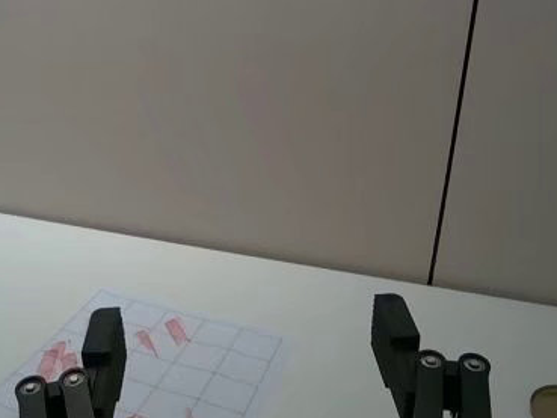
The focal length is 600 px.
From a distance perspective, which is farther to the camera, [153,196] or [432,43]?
[153,196]

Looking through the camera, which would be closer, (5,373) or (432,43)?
(5,373)

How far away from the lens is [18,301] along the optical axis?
0.574 metres

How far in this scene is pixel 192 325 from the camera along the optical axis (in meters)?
0.563

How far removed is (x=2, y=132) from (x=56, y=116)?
0.082 metres

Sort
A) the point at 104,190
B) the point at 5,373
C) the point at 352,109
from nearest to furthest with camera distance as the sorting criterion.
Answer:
the point at 5,373 < the point at 352,109 < the point at 104,190

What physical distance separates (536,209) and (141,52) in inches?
16.61

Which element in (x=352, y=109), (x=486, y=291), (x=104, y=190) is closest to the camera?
(x=352, y=109)

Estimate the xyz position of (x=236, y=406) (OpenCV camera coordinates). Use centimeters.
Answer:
(-3.4, 15.6, 48.2)

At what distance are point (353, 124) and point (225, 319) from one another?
0.743 feet

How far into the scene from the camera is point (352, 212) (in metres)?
0.632

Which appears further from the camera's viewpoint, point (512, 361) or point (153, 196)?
point (153, 196)

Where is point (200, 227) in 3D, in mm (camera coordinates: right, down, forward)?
(-90, 20, 679)

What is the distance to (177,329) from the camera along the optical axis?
55.5 cm

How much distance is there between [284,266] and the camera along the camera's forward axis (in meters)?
0.660

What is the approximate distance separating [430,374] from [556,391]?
1.407ft

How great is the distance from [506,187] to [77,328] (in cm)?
42.7

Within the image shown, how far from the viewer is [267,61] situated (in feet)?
1.897

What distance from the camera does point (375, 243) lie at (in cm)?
64.3

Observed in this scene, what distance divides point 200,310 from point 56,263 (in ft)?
0.580

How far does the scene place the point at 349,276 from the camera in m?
0.647

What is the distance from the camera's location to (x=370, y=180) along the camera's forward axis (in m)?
0.612

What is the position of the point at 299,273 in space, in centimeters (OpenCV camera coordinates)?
(2.1, 6.8, 64.6)
